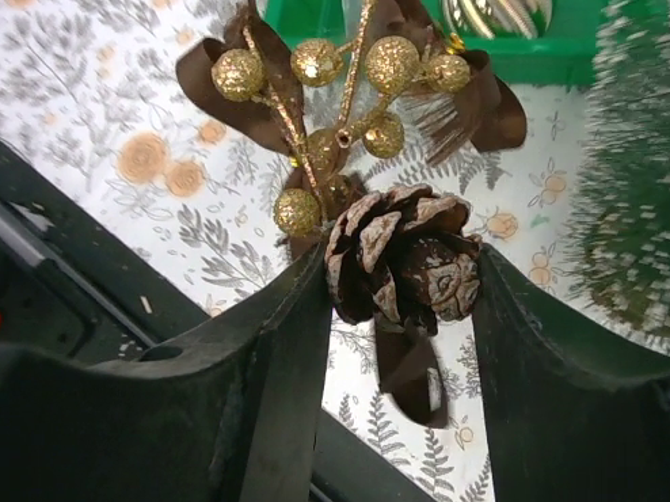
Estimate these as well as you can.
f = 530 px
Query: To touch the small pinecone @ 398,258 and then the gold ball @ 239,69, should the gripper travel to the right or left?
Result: Left.
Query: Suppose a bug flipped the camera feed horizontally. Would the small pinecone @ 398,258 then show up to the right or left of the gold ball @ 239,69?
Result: Left.
